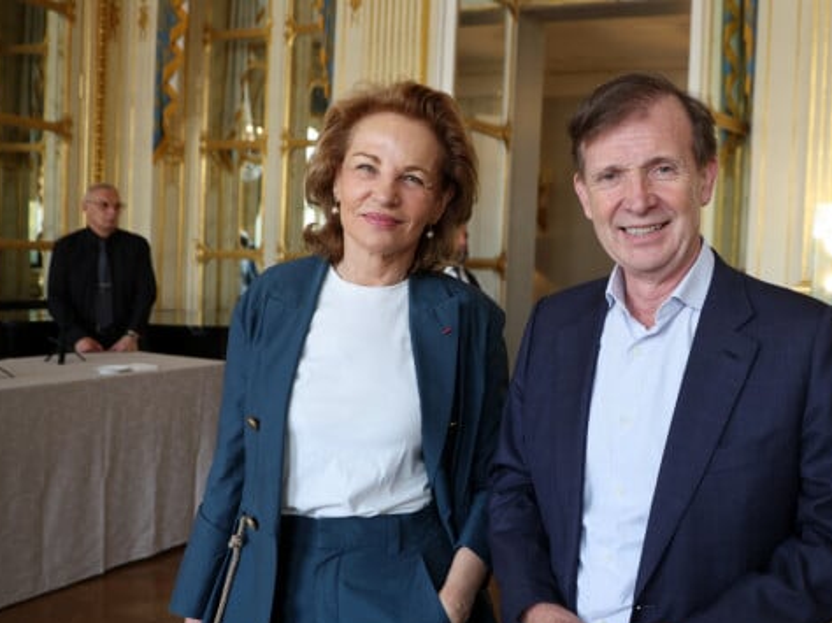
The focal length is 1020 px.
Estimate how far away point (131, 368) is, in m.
4.982
